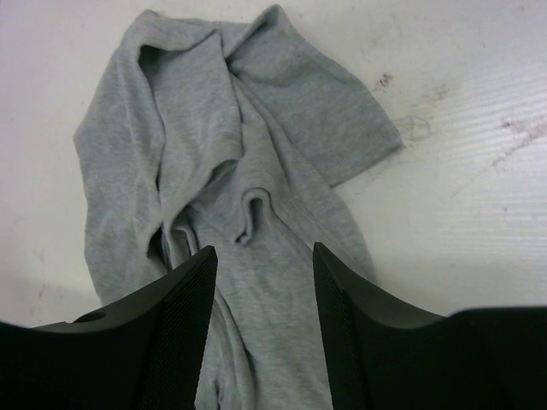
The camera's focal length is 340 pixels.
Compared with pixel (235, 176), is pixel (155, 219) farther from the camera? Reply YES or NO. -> YES
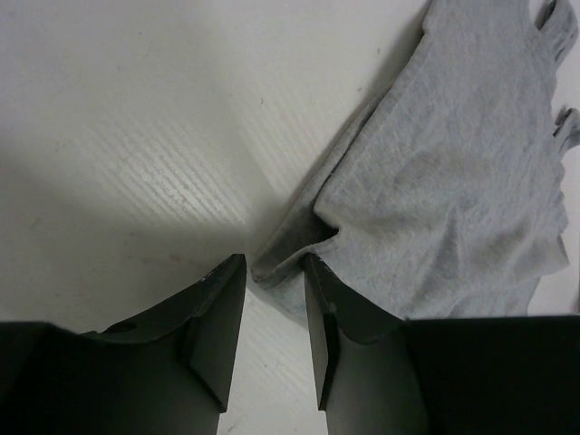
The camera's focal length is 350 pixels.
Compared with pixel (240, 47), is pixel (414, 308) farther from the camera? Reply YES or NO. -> YES
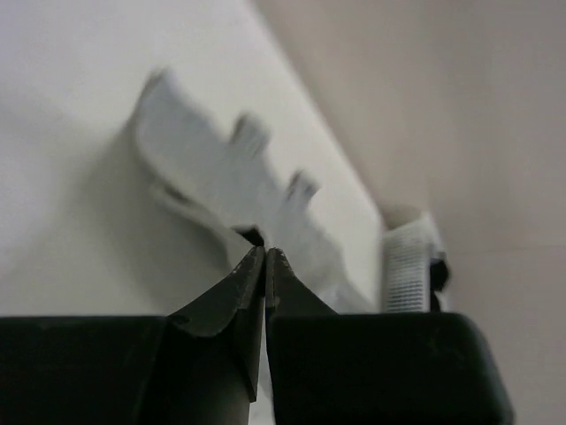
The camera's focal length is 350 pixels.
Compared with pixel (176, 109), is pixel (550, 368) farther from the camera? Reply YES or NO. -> YES
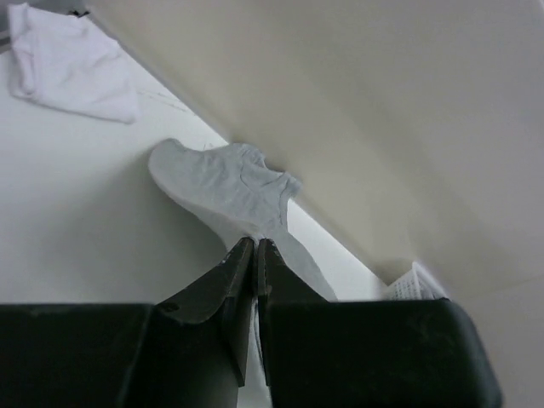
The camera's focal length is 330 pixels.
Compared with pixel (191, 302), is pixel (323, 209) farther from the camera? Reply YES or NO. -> YES
